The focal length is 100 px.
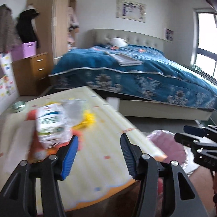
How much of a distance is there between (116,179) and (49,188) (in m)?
0.179

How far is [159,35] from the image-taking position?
1991mm

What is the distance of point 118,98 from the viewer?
2.339ft

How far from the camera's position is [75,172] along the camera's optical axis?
178mm

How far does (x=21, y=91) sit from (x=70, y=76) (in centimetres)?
122.1

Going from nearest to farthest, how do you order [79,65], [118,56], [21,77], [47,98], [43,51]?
[47,98], [79,65], [118,56], [21,77], [43,51]

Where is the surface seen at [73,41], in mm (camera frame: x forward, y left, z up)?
(1917, 761, 1563)

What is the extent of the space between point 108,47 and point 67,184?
83.76 inches

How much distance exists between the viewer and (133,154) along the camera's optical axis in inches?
3.13

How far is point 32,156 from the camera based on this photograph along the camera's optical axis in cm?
16.6

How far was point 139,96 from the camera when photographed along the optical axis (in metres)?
0.679

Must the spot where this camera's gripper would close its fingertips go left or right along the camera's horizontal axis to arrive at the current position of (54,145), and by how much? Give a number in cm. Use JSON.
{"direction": "left", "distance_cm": 10.7}

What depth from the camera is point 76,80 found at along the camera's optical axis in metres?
0.621

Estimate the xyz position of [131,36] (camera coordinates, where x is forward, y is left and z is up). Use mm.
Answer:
(1957, -581, 1697)

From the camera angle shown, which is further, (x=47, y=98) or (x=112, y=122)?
(x=47, y=98)

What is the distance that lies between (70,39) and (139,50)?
1.482 m

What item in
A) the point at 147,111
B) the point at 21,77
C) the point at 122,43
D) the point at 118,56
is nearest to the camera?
the point at 118,56

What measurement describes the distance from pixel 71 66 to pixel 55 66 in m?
0.103

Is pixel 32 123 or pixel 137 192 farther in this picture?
pixel 32 123

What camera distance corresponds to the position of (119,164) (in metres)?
0.207

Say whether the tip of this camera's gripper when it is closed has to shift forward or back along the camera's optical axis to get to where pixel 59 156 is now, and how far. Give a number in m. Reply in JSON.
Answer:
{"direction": "back", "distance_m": 0.055}

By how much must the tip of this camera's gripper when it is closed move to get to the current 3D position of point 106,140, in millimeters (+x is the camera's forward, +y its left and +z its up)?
(135, -7, -43)

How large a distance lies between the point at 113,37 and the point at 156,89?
2.014 meters

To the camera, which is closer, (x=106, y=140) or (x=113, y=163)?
(x=113, y=163)

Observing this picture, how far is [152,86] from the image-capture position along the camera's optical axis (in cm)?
63.2

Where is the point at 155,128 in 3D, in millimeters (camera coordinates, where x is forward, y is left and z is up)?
(903, -449, -188)

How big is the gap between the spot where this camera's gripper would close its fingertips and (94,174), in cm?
11.2
